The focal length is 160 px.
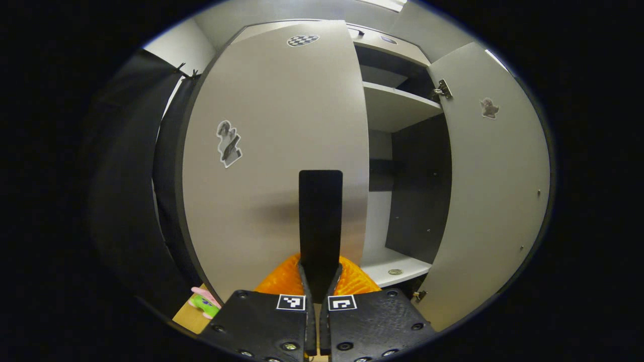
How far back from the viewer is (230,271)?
7.55 inches

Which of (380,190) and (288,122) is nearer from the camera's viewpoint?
(288,122)

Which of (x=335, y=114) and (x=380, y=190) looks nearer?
(x=335, y=114)

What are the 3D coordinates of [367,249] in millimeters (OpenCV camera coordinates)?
(173, 271, 522)

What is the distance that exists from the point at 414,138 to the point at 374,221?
1.098 feet

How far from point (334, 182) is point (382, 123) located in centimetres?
39.7

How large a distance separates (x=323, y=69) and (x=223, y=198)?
0.881 ft

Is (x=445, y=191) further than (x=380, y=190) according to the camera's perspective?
No

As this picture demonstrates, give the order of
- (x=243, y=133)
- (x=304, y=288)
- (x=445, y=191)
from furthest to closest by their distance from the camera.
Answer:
1. (x=445, y=191)
2. (x=243, y=133)
3. (x=304, y=288)

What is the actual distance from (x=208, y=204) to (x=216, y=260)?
106 millimetres

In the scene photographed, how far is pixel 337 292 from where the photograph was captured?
79 millimetres

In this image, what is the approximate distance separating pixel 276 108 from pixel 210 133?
103mm

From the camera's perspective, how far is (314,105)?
0.654 ft

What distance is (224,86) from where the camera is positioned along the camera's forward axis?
0.177 meters

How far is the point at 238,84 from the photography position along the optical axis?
7.13 inches

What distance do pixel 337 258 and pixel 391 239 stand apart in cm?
45.8

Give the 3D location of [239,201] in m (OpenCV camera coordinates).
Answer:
(-0.105, 0.027, 0.191)

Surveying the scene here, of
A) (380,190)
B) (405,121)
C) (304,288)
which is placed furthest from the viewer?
(380,190)

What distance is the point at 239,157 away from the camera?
0.188 m

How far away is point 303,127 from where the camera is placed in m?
0.199

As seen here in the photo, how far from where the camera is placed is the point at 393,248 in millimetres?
460

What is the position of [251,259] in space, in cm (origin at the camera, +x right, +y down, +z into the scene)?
(-10.0, 12.6, 19.7)

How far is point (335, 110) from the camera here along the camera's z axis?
203 millimetres
